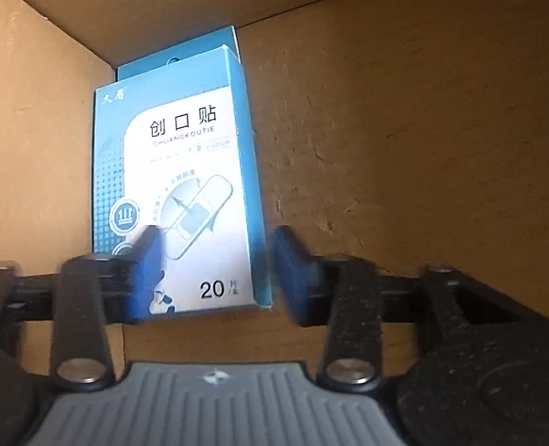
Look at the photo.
* **range to the box at (453, 124):** 150 millimetres
* **the spot at pixel (317, 265) z distance from camera:** 101 millimetres
* **additional distance the spot at pixel (287, 216) beyond the spot at pixel (183, 264):** 26 millimetres
* **depth of the spot at pixel (533, 109):** 140 millimetres
* **distance from camera to the spot at pixel (390, 157):** 156 millimetres
